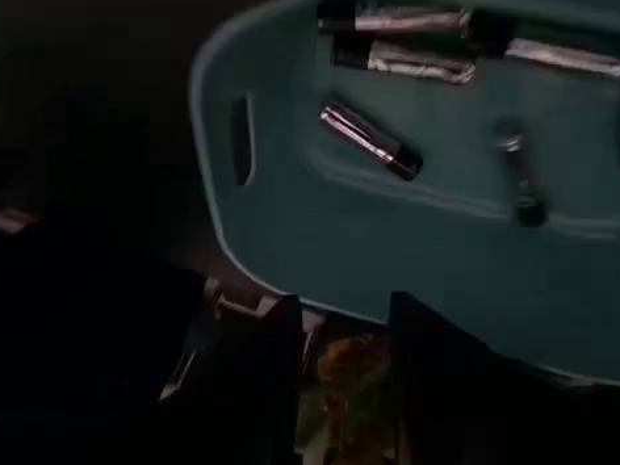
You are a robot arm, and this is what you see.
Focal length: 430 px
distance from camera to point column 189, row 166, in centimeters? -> Somewhere near 21.4 centimeters.
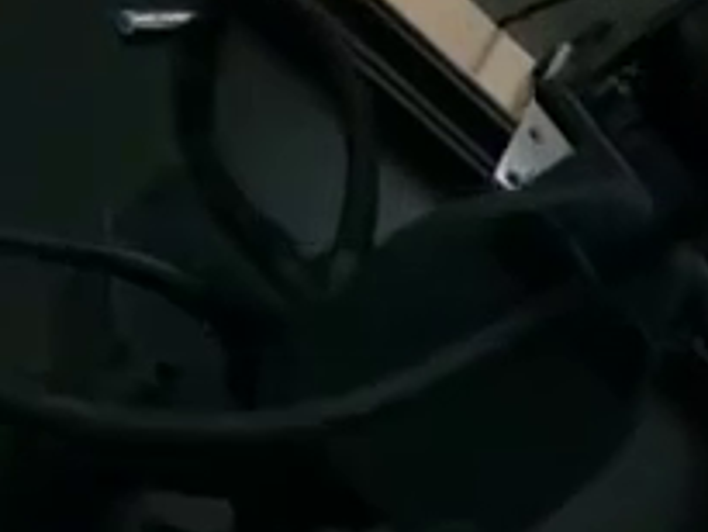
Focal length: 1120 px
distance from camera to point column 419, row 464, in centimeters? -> Somewhere near 22.1 centimeters.
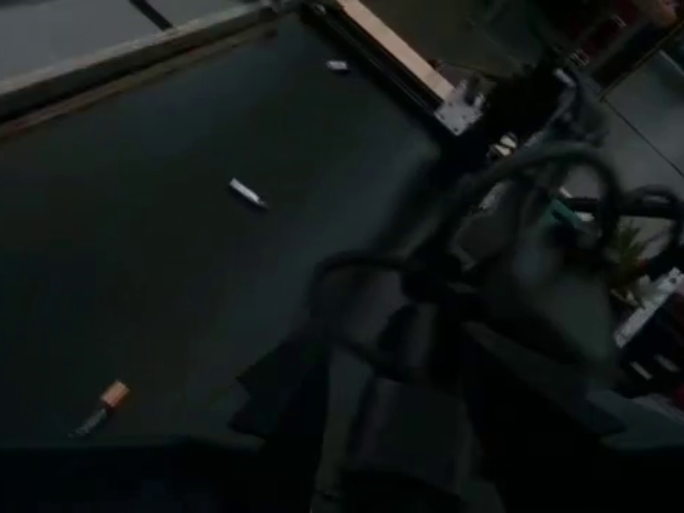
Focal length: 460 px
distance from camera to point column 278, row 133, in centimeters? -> Somewhere near 58.5 centimeters.
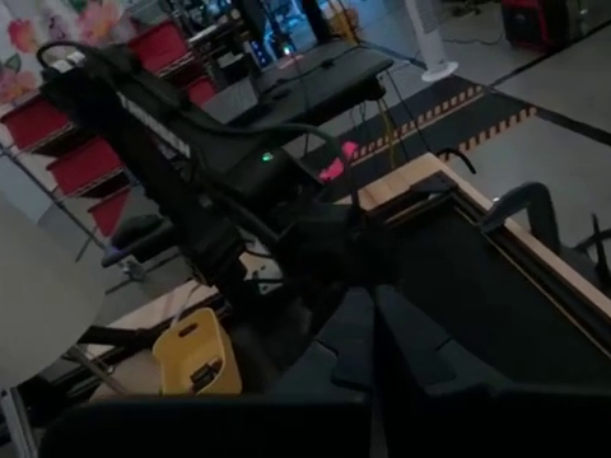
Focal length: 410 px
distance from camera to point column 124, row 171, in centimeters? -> Somewhere near 252.0 centimeters.
